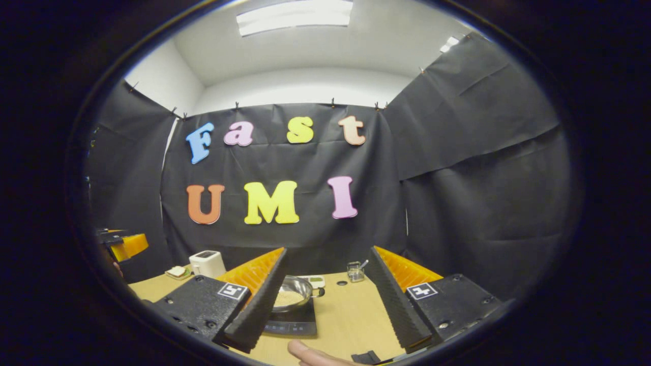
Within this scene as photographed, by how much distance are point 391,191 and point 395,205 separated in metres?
0.118

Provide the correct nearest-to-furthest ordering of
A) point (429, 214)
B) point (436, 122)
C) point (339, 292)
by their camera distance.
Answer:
1. point (339, 292)
2. point (436, 122)
3. point (429, 214)

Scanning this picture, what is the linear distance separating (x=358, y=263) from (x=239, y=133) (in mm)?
1289

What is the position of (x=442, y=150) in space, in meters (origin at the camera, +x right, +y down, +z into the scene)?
(0.605, -0.208, 0.691)

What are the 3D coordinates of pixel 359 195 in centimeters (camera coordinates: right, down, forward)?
(21.7, 7.8, 110.1)

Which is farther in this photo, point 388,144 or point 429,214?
point 388,144

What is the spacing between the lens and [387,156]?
3.854 feet

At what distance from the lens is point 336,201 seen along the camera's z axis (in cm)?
107.5

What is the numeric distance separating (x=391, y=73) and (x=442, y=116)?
2.430 meters

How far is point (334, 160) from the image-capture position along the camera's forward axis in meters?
1.148

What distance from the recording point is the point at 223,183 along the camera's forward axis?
3.270 ft

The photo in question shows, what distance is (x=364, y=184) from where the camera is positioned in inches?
44.34

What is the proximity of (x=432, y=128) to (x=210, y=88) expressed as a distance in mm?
3170

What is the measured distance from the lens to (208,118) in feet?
3.424

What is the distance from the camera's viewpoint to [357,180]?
111.1 centimetres

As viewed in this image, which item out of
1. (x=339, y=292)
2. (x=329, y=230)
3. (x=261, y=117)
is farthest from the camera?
(x=261, y=117)

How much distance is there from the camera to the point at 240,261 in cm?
90.9

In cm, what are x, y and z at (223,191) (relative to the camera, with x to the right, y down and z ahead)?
(-72.2, 4.9, 98.3)

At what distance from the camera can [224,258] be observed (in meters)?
0.885

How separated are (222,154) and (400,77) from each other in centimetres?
306.0

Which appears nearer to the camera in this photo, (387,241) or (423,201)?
(423,201)

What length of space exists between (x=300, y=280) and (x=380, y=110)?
1.573 metres
